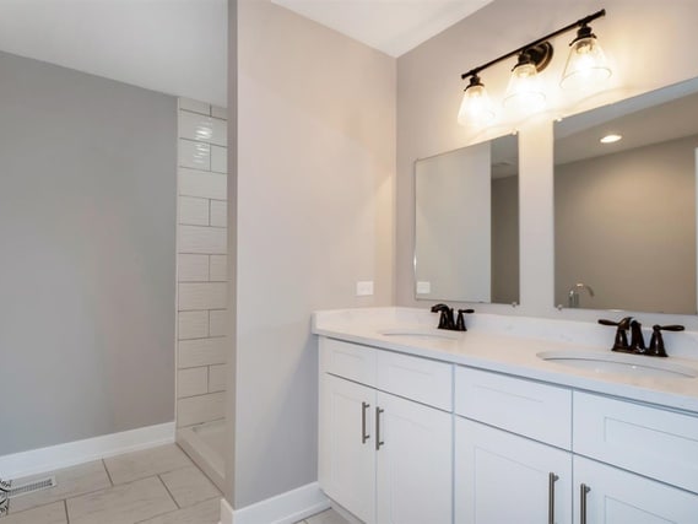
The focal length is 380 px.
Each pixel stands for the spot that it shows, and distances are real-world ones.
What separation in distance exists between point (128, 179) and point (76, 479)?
1.91 m

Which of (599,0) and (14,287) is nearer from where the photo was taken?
(599,0)

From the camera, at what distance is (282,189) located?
1.89 metres

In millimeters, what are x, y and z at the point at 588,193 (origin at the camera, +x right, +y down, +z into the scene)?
(978, -281, 1548)

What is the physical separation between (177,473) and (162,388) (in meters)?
0.67

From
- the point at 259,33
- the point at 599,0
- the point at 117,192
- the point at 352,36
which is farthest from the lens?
the point at 117,192

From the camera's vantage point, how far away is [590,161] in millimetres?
1552

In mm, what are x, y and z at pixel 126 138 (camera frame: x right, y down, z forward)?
(-1567, -874, 2672)

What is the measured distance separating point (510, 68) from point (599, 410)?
1562 millimetres

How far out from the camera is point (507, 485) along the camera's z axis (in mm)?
1155

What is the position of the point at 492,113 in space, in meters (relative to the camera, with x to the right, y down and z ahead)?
(0.70, -0.73, 1.86)

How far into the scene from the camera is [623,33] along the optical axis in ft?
4.76

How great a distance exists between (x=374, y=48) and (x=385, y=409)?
2.03 metres

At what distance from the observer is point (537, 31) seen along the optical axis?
5.57 feet

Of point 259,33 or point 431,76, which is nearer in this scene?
point 259,33

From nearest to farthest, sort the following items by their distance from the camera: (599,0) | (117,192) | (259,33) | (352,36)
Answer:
1. (599,0)
2. (259,33)
3. (352,36)
4. (117,192)

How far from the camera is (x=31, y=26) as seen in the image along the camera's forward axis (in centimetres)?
205

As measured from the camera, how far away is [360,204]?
7.24ft

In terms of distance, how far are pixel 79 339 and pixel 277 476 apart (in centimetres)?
163

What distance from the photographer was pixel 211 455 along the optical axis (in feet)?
7.86

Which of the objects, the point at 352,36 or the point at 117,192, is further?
the point at 117,192

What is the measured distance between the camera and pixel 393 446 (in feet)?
5.02

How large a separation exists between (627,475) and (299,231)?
154cm
